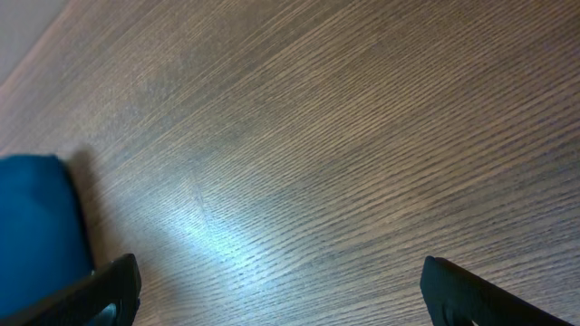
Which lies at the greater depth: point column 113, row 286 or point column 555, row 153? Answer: Point column 555, row 153
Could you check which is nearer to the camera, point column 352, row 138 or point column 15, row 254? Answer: Point column 352, row 138
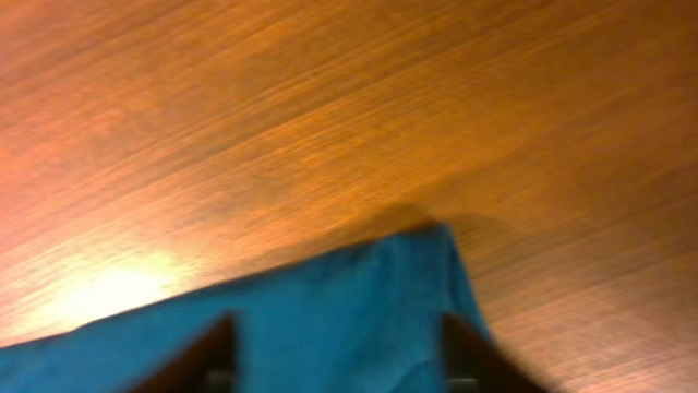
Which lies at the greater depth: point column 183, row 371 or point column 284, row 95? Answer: Point column 284, row 95
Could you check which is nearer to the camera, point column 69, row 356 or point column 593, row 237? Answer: Point column 593, row 237
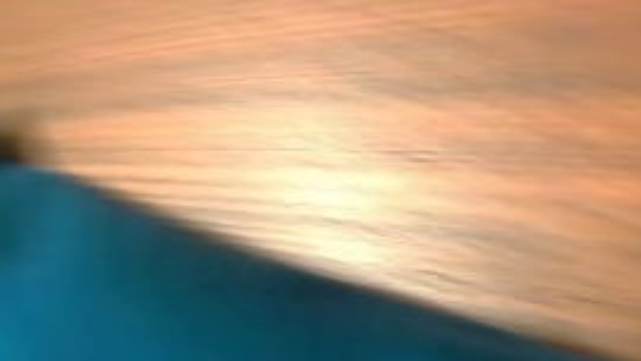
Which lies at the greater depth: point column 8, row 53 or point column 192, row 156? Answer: Point column 8, row 53
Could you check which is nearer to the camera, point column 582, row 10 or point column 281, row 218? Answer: Point column 582, row 10
